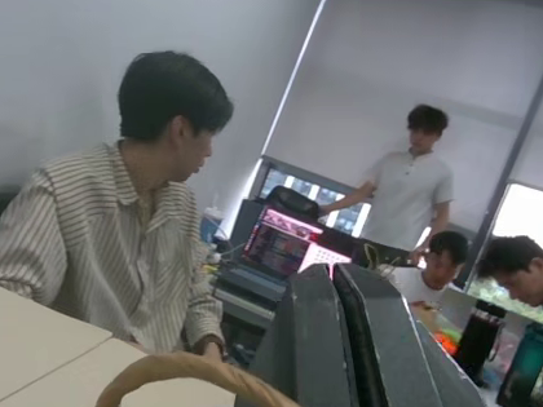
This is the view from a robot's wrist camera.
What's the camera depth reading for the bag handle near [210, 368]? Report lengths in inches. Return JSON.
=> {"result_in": 2.6}
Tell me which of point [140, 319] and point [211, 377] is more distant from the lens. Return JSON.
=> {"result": "point [140, 319]"}
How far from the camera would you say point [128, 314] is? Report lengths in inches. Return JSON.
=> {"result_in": 39.2}
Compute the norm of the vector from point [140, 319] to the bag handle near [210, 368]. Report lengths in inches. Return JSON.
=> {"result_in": 39.5}
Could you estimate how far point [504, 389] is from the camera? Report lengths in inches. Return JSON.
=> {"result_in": 41.8}
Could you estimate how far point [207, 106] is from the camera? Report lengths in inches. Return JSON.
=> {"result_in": 39.0}
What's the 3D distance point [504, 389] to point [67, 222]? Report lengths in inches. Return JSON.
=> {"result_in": 37.4}
